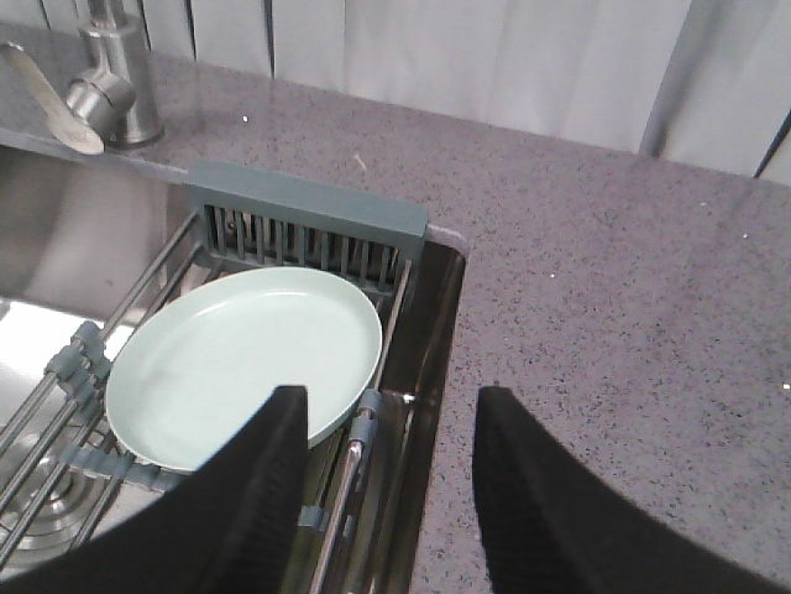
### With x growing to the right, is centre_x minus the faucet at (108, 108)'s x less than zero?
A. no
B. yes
A

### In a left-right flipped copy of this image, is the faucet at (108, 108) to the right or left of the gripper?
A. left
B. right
B

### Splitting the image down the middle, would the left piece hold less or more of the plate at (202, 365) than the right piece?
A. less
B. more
B

